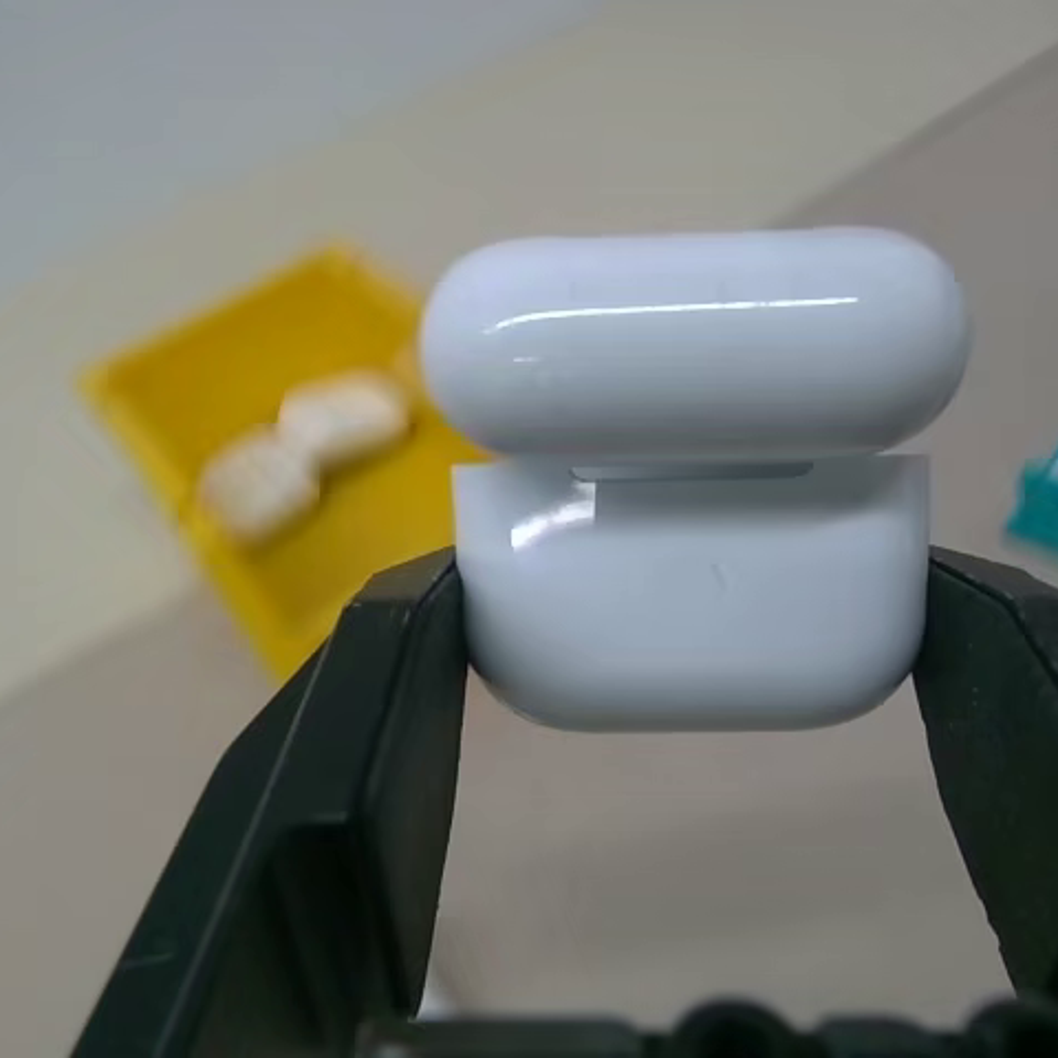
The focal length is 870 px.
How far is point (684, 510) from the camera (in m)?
0.09
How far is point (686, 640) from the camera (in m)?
0.09
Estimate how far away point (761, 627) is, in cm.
8.7
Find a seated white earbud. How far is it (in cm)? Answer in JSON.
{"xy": [693, 552], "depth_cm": 8.8}
